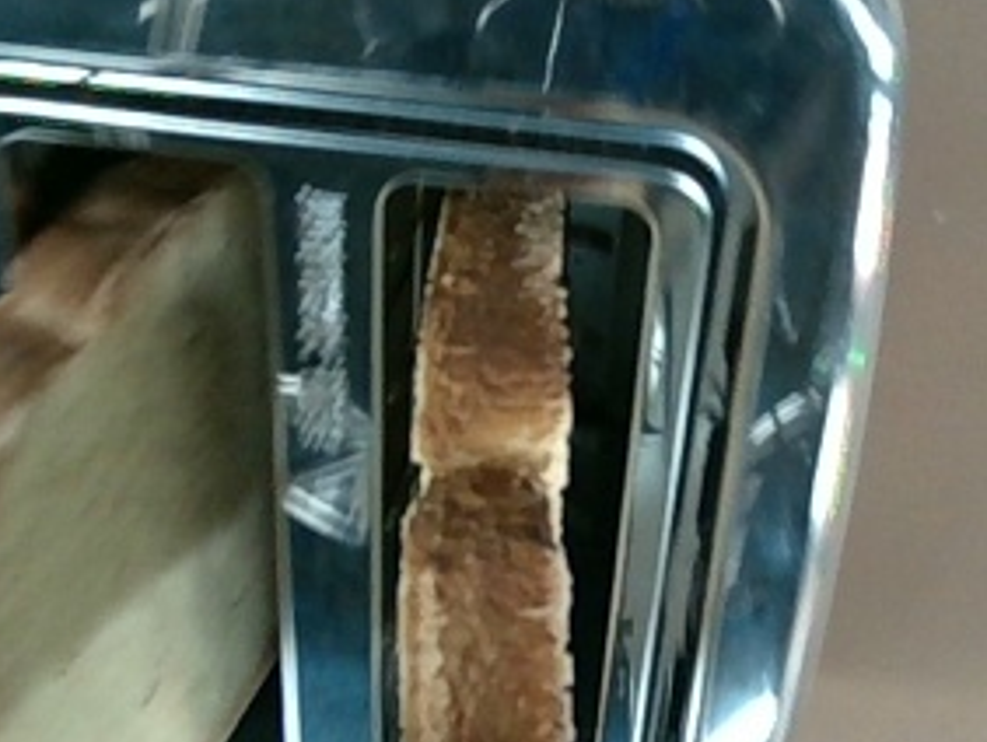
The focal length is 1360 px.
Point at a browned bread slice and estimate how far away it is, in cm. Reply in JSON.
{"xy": [488, 575], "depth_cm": 12.8}
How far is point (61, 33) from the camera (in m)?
0.169
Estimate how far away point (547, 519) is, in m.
0.136
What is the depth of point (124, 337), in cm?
18.6
